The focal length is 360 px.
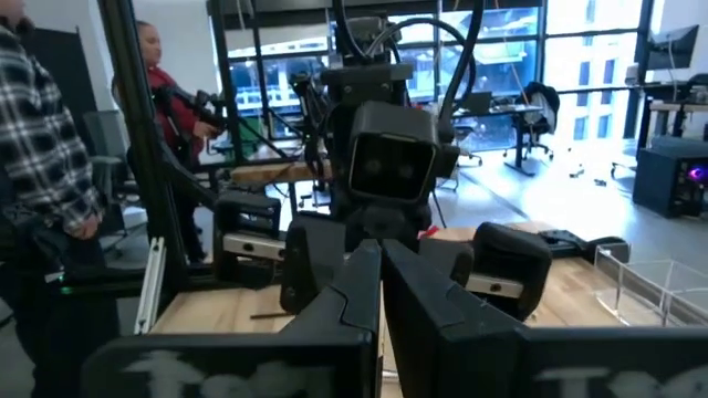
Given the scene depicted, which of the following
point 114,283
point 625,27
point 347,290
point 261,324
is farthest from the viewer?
point 625,27

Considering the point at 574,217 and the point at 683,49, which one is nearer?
the point at 574,217

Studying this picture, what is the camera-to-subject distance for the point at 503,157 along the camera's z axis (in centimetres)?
467.5

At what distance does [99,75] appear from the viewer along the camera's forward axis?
3046 millimetres

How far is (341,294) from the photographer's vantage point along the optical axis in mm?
71

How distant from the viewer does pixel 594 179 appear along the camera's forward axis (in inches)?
142.45

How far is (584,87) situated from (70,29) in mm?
5548

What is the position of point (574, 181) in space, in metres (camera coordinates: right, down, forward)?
(2.310, -0.146, 3.704)

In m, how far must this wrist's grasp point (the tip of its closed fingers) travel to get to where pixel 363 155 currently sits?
0.093

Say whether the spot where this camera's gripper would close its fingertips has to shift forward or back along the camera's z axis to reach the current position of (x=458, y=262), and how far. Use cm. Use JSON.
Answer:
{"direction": "forward", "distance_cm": 7.0}

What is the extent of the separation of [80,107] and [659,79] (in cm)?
492.2

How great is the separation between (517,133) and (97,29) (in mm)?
4594

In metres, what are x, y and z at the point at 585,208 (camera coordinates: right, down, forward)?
(1.951, 0.104, 2.978)

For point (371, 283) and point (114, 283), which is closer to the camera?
point (371, 283)

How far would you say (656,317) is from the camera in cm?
45.1

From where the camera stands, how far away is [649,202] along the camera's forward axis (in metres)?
2.847

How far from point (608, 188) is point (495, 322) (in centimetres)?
412.2

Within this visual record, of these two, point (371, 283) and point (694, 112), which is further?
point (694, 112)

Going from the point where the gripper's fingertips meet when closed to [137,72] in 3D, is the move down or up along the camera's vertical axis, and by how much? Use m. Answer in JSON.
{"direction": "up", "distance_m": 0.200}

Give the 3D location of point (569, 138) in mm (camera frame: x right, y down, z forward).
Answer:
(2822, -742, 4640)

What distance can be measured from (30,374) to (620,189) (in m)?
4.086

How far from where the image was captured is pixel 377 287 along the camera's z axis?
75mm

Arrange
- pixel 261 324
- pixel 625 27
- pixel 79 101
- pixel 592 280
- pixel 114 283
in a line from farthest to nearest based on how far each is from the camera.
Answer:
pixel 625 27, pixel 79 101, pixel 114 283, pixel 592 280, pixel 261 324

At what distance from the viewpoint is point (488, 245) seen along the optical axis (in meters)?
0.202

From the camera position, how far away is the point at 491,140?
4641 mm

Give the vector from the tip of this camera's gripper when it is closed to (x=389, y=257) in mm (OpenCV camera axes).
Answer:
(-1, -3, -18)

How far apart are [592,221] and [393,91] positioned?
305.1 centimetres
